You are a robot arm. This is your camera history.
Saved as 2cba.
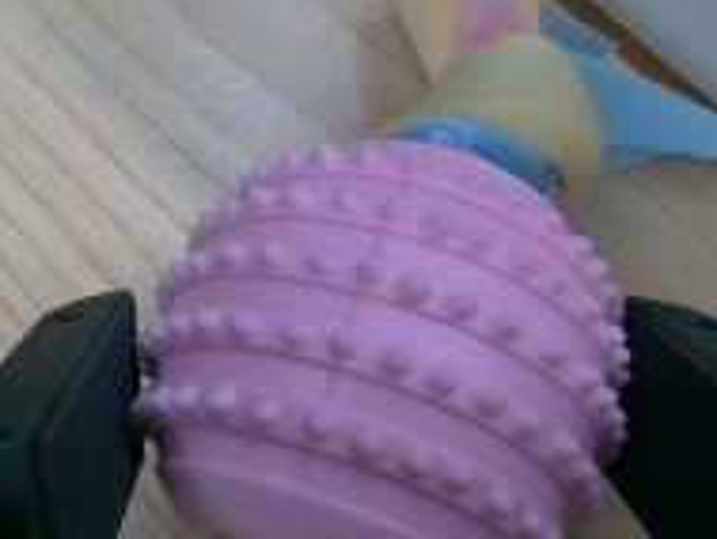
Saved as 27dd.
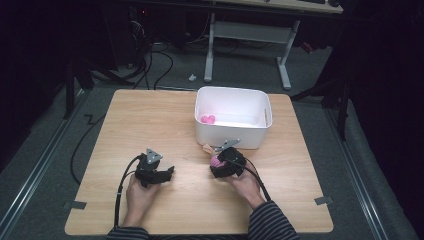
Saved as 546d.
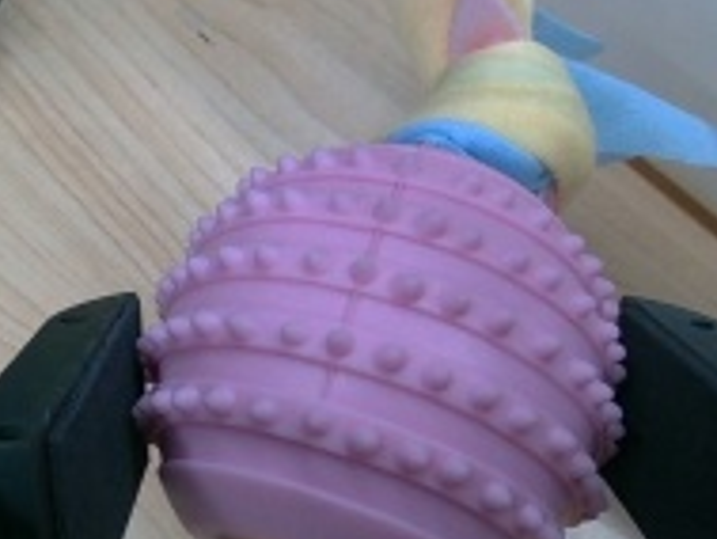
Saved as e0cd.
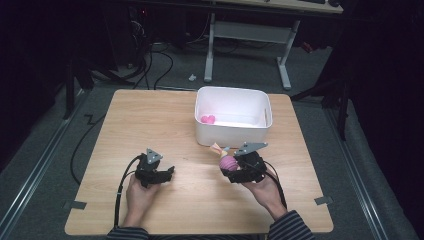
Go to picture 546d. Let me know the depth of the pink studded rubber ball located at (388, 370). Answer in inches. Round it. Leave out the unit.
3
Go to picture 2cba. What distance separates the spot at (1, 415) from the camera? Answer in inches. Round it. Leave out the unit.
3
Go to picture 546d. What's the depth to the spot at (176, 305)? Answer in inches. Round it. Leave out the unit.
4
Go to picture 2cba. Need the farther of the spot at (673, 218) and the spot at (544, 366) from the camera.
spot at (673, 218)
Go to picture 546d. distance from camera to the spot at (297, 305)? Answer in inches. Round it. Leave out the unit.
3
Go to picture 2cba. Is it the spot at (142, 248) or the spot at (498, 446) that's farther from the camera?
spot at (142, 248)
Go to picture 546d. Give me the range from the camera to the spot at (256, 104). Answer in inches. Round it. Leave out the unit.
9
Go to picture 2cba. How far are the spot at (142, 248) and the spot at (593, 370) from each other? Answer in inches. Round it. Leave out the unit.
3
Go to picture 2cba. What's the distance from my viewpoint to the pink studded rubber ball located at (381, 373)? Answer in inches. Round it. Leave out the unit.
3
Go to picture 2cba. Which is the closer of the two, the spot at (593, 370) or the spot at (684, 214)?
spot at (593, 370)
